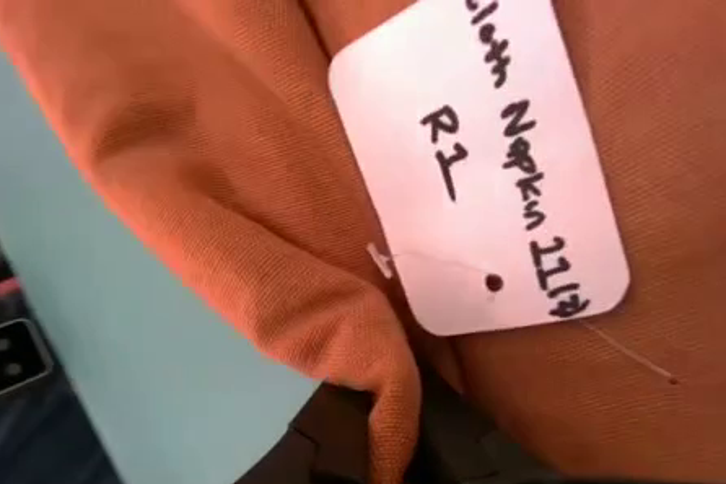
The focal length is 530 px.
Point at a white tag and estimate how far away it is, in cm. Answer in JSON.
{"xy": [454, 92], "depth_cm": 8.3}
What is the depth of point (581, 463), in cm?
8.9
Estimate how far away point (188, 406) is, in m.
0.21
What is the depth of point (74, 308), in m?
0.26
